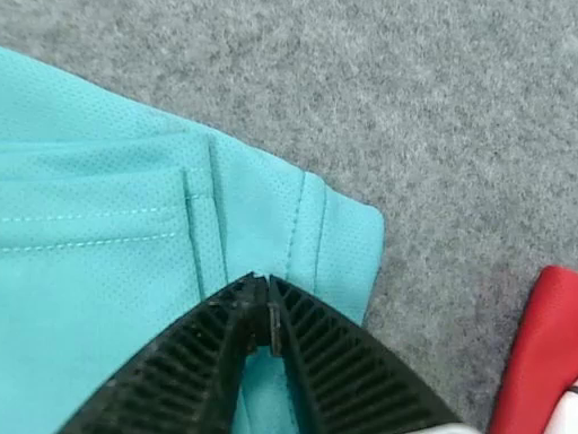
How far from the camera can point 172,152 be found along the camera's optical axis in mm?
142

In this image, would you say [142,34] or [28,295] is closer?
[28,295]

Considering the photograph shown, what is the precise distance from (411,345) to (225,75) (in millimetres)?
107

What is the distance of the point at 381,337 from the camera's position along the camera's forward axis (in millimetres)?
166

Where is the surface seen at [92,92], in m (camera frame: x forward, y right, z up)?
(0.141, -0.053, 0.034)

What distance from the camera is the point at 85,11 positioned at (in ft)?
0.520

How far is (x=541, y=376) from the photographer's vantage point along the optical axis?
0.165 meters

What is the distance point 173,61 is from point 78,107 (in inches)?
1.43

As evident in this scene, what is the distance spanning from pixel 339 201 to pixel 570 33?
0.135m

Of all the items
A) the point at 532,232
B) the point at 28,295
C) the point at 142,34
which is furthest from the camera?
the point at 532,232

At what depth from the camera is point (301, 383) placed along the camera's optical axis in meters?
0.097

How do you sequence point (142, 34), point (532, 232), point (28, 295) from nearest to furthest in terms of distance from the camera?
1. point (28, 295)
2. point (142, 34)
3. point (532, 232)

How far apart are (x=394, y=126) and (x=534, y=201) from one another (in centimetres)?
6.2

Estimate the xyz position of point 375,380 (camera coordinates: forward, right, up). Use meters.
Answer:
(0.095, 0.016, -0.030)

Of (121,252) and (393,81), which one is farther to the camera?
(393,81)

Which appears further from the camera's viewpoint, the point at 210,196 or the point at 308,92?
the point at 308,92

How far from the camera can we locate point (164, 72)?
0.530 feet

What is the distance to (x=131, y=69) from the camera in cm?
15.9

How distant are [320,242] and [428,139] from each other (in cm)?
6.4

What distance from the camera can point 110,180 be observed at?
0.450 feet

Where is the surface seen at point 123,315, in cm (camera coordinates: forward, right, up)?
(13.4, -4.3, -2.6)

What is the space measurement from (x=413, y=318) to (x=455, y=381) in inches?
1.00

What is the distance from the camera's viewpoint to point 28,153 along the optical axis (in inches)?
5.31
